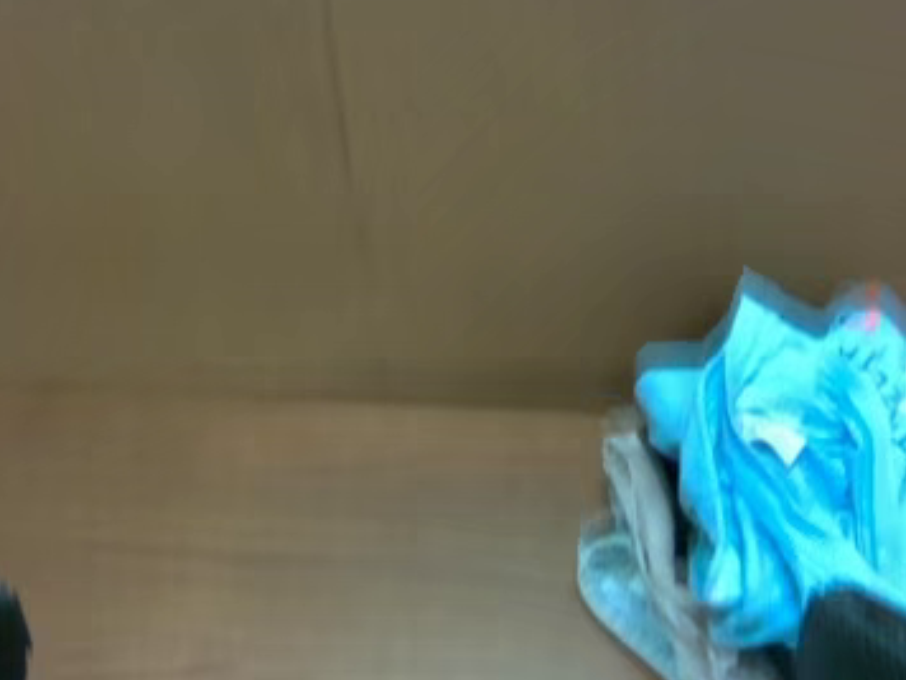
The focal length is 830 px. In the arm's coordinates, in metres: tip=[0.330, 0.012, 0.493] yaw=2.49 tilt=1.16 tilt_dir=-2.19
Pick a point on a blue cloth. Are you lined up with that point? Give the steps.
Blue cloth: pixel (856, 487)
Going straight down, the gripper lands: below the image
Gap right in the image ≈ 0.223 m
Gap up in the image ≈ 0.200 m
Image right, in the arm's axes = (cos(yaw), sin(yaw)) = (cos(2.49), sin(2.49)) = (-0.795, 0.606)
Image up, in the arm's axes = (-sin(yaw), cos(yaw)) = (-0.606, -0.795)
Move = gap right · image right + gap up · image up = 0.223 · (-0.795, 0.606) + 0.200 · (-0.606, -0.795) = (-0.298, -0.024) m
Target = tip + move = (0.330, 0.012) + (-0.298, -0.024) = (0.032, -0.012) m
Length of the move = √((-0.298)² + (-0.024)²) = 0.299 m
Lined up (within 0.02 m)? 0.299 ≥ 0.02, so no
